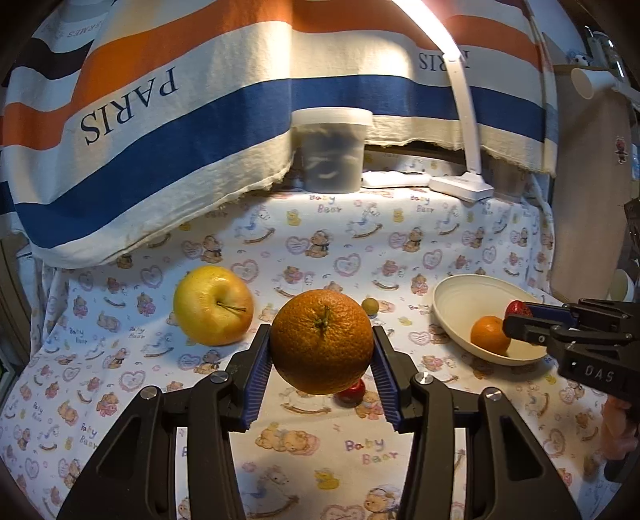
[INFO] the orange seen at (321, 342) width estimate: 45 millimetres.
[INFO] camera-to-plastic container seen at (332, 134) distance: 258 millimetres.
[INFO] the cream plate seen at (463, 299) depth value: 318 millimetres.
[INFO] the orange seen at (321, 342) z distance from camera: 93 millimetres.
[INFO] distance the cream plate seen at (463, 299) to the plastic container seen at (332, 134): 290 millimetres.
